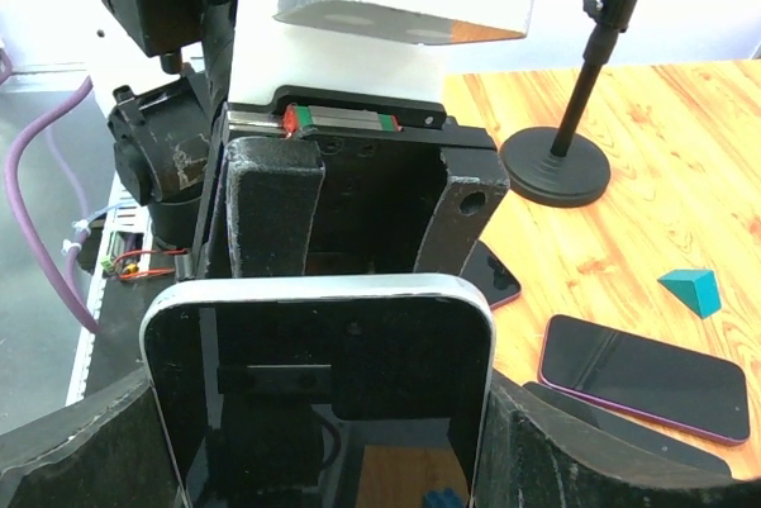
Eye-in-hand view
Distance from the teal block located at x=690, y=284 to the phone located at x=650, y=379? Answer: 10.3 cm
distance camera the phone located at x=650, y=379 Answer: 40.4 cm
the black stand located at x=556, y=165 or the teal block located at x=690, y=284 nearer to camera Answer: the teal block
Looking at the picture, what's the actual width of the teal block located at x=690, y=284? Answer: 4.5 cm
